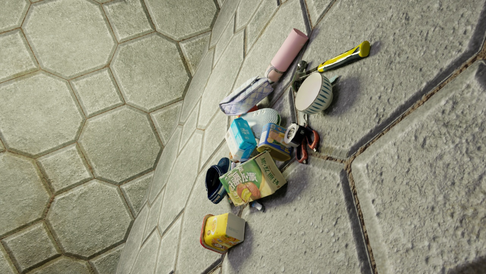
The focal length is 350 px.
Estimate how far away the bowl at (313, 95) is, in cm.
95.8
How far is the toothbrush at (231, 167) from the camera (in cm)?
123.1
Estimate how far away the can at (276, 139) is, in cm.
103.6
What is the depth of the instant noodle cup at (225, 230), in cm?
113.4
